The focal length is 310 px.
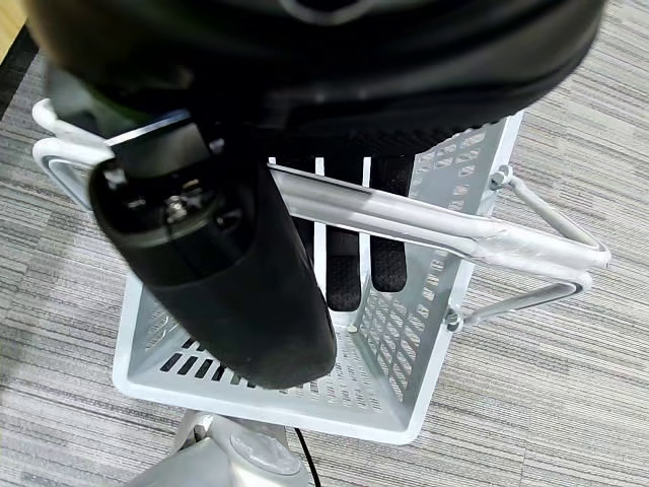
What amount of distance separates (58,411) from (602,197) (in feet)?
3.885

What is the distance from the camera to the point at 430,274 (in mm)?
288

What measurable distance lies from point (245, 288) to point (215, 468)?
0.242 m

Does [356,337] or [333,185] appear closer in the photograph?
[333,185]

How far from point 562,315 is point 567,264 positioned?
0.645 metres

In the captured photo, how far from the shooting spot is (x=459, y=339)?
24.05 inches

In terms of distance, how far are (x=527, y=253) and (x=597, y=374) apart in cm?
72.3

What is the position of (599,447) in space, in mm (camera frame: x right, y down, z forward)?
(547, 387, 593)

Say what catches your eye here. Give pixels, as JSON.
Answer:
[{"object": "basket", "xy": [152, 365]}]

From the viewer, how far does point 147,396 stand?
26.1cm

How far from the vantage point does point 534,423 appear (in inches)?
23.23

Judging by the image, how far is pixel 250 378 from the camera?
0.332 feet

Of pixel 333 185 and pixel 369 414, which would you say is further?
pixel 369 414

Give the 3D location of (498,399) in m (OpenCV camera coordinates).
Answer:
(0.339, 0.284, 0.592)

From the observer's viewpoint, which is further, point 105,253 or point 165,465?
point 105,253

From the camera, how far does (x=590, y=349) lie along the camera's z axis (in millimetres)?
633

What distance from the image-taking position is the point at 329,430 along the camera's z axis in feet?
0.900

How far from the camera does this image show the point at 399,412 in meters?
0.294
